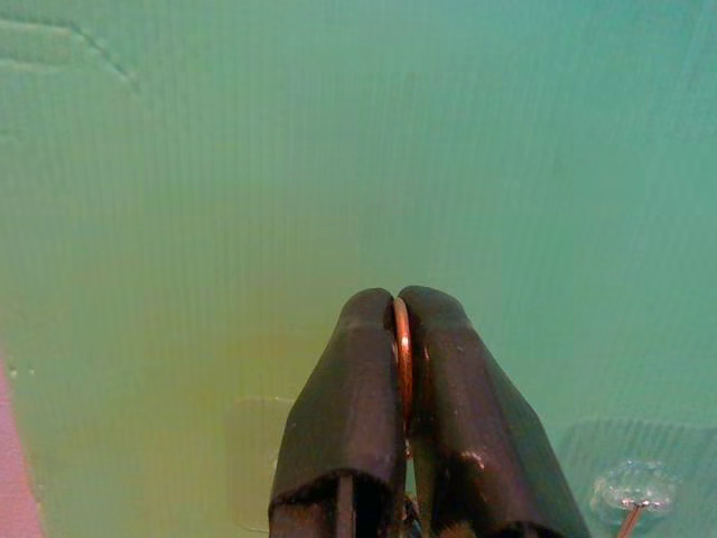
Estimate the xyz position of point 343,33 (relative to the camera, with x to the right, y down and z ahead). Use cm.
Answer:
(-0.4, -4.9, 9.4)

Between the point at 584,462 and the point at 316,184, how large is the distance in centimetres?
11.2

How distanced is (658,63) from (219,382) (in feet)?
0.433

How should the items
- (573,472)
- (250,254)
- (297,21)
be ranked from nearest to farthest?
(297,21)
(250,254)
(573,472)

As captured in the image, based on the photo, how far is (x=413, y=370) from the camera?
0.252ft

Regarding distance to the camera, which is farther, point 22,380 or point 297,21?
point 22,380

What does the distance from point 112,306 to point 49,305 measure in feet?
0.056

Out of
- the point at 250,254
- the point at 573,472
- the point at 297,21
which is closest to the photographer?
the point at 297,21

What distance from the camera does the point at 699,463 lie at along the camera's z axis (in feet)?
0.437

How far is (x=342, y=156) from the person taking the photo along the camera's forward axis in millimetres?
105

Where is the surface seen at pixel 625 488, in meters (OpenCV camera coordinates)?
(0.080, 0.066, 0.137)

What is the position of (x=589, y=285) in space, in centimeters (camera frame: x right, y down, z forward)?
(5.8, 0.4, 11.5)

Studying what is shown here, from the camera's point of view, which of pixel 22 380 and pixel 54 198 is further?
pixel 22 380

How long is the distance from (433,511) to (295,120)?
8.1cm

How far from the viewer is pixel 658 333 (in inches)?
4.69

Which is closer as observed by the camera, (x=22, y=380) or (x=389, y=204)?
(x=389, y=204)

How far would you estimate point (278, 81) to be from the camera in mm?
98

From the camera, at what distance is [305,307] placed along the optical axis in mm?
119

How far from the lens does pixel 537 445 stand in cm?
6.1

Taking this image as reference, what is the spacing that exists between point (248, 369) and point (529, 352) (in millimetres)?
77

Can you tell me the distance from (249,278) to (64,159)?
5.1 centimetres

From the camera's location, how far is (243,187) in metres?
0.108

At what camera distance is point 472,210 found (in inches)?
4.28
